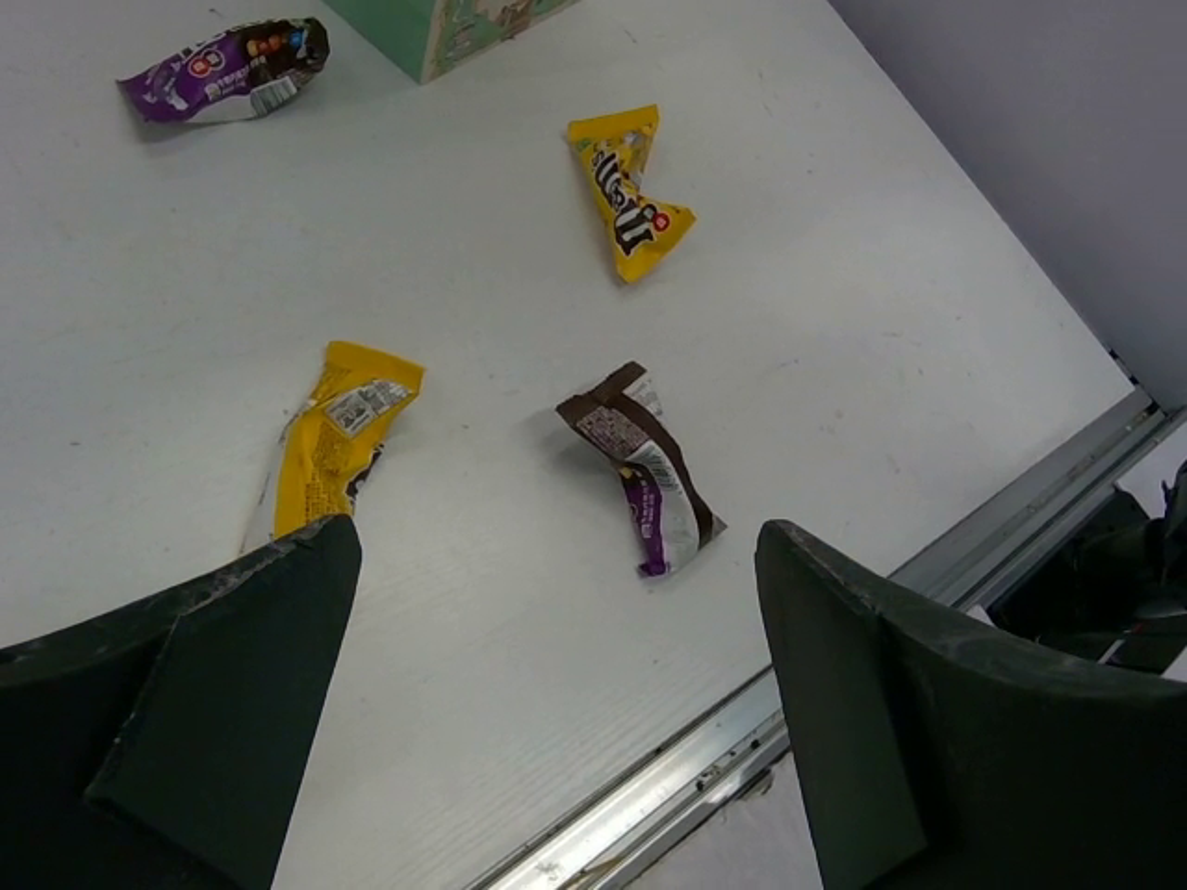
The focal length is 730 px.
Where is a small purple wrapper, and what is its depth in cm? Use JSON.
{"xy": [236, 75], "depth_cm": 42.0}
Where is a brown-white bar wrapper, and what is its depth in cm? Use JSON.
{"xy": [616, 416], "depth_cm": 39.8}
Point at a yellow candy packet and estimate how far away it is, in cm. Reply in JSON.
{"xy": [612, 143], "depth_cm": 50.0}
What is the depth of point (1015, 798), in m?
0.061
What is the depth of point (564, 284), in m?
0.478
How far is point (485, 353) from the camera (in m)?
0.437
